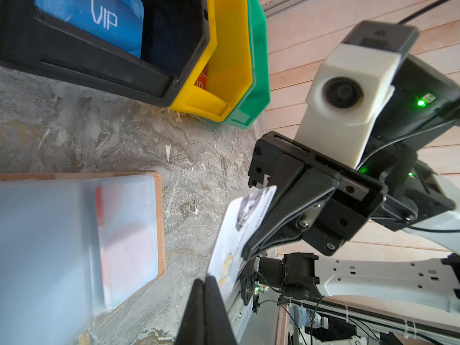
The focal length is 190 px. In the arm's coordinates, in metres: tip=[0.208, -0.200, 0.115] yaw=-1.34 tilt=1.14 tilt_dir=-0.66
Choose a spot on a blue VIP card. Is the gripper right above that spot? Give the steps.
Blue VIP card: pixel (110, 19)
Going straight down, the gripper lands at: (94, 259)
Gap right in the picture ≈ -0.011 m, after correcting for the viewing angle (in raw pixels, the point is right of the landing spot)
Gap up in the picture ≈ 0.167 m
Picture right, in the arm's axes = (cos(yaw), sin(yaw)) = (cos(-1.34), sin(-1.34)) = (0.229, -0.973)
Picture up, in the arm's axes = (-sin(yaw), cos(yaw)) = (0.973, 0.229)
Move = gap right × picture right + gap up × picture up = -0.011 × (0.229, -0.973) + 0.167 × (0.973, 0.229) = (0.160, 0.049) m
Target = tip + move = (0.208, -0.200) + (0.160, 0.049) = (0.368, -0.151) m
Distance to move = √(0.160² + 0.049²) = 0.167 m
Lined up (within 0.02 m)? 0.167 ≥ 0.02, so no
